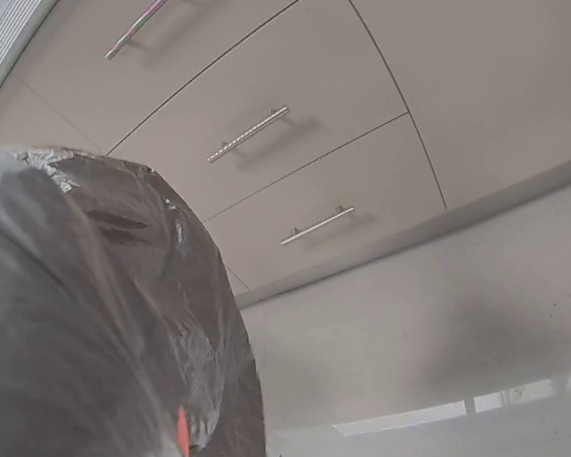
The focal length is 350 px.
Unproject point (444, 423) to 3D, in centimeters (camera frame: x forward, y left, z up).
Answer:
(53.2, -28.0, -29.4)

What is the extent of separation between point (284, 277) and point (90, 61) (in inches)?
22.52

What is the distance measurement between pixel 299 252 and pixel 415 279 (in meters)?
0.251

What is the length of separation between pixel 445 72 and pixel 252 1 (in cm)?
28.4

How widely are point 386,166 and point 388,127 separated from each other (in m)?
0.071

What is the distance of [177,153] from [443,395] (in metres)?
0.604

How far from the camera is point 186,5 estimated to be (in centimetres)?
43.8

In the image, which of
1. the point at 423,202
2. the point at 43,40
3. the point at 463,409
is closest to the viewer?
the point at 43,40

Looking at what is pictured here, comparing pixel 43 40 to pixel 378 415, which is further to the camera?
pixel 378 415

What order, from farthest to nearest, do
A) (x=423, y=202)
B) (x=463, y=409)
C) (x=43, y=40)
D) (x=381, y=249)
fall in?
(x=381, y=249) → (x=423, y=202) → (x=463, y=409) → (x=43, y=40)

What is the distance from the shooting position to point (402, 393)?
23.79 inches

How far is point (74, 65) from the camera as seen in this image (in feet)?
1.517

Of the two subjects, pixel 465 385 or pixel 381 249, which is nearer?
pixel 465 385

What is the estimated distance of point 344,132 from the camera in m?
0.582

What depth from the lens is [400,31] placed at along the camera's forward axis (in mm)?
481

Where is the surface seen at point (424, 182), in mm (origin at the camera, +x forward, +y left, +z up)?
(647, -244, 83)

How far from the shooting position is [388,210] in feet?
2.248

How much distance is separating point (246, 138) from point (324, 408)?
51.0 cm

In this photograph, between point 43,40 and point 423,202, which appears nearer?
point 43,40

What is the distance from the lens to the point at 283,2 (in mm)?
449

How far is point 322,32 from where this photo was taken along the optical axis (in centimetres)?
48.0

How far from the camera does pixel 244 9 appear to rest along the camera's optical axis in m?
0.451

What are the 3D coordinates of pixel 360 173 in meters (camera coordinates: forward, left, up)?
(0.632, -0.129, 0.093)
